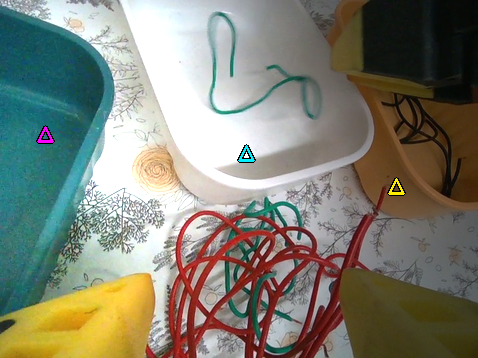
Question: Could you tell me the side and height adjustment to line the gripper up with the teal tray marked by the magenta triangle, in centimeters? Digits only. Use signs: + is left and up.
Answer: +14.4, +1.0

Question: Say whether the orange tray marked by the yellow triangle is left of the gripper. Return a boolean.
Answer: False

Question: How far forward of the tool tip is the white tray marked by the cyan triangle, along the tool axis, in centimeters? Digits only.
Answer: 17.2

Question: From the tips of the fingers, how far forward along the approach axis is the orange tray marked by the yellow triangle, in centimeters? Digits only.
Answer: 14.3

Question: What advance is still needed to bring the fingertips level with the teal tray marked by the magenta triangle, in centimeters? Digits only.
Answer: 13.1

